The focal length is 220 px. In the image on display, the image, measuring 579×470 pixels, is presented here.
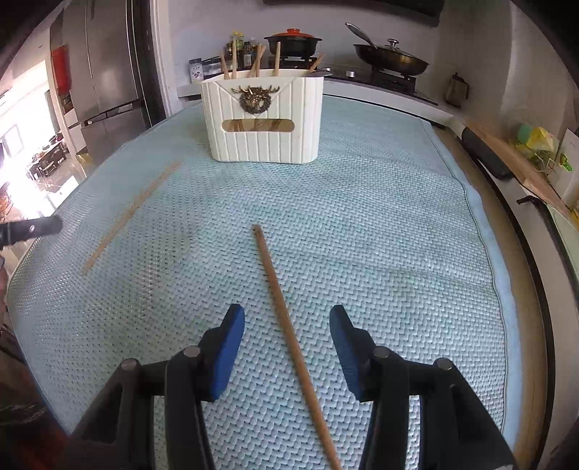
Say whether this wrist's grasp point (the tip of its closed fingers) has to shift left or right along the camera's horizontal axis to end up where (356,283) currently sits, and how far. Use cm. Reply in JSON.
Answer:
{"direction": "right", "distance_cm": 5.8}

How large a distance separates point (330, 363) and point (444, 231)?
0.673ft

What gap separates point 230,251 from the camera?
202 millimetres

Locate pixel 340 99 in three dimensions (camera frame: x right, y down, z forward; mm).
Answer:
(166, -458, 550)

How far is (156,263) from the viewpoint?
0.624 ft

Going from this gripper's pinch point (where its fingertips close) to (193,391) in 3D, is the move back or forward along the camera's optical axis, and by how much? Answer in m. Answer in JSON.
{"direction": "back", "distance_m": 0.074}

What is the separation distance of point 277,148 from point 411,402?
0.316m

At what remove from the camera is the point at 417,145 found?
0.381 meters

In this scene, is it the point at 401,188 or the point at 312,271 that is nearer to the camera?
the point at 312,271

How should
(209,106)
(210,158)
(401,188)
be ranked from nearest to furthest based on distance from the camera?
1. (209,106)
2. (401,188)
3. (210,158)

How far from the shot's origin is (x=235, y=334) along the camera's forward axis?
0.097 m

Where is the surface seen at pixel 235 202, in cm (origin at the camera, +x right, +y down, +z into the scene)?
(-5.7, -5.4, 24.1)

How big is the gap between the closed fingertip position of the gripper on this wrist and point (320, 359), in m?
0.048

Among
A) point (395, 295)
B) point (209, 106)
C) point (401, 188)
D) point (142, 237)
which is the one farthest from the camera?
point (401, 188)

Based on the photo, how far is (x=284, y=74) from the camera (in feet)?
0.930

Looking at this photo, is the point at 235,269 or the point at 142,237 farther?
the point at 142,237

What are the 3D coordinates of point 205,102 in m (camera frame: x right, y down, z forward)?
(-0.107, -0.196, 0.233)

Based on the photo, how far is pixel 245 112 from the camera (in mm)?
240

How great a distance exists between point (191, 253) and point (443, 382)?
0.208 meters

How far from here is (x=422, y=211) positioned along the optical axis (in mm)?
242

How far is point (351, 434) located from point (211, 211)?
24.4 centimetres

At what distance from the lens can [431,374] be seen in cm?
6.1

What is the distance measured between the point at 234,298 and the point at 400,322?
13.6 cm

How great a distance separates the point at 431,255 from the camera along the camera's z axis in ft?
0.647

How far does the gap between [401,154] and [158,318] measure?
1.416 ft

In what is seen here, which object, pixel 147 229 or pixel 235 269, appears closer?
pixel 235 269

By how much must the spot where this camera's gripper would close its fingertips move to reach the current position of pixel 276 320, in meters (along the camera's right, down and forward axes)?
(-0.008, 0.016, 0.032)
